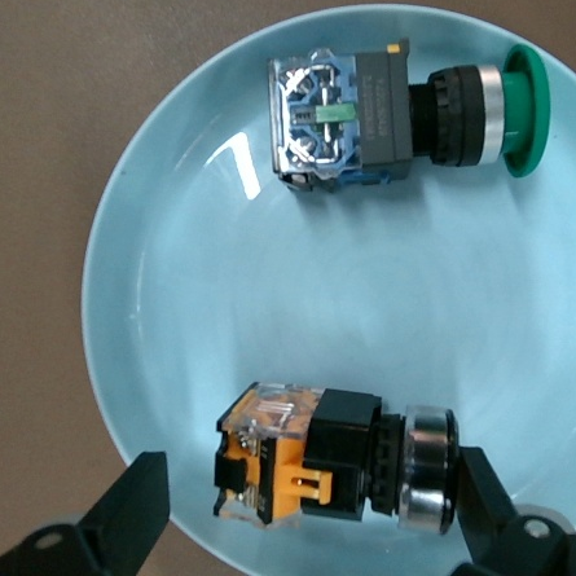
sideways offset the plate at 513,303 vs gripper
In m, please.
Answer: About 0.067 m right.
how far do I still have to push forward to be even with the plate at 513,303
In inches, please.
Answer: Roughly 0.3 in.
